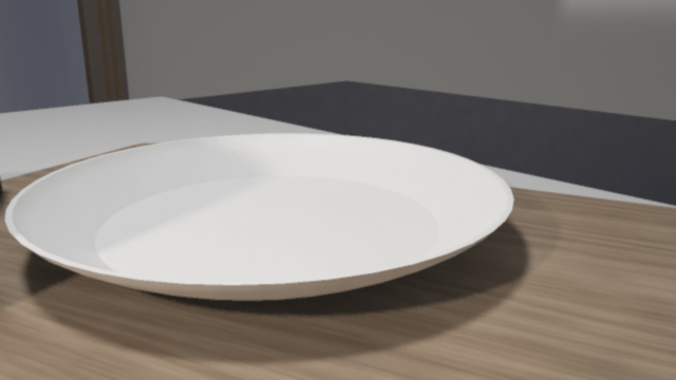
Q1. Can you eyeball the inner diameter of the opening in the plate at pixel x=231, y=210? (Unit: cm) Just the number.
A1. 27

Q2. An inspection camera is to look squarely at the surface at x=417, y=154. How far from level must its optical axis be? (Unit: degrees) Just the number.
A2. 46

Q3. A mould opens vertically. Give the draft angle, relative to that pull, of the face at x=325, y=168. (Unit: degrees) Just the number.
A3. 60

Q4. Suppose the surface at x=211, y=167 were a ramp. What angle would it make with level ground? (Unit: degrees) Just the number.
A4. 30

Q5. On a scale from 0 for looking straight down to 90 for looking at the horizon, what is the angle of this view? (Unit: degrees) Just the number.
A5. 73

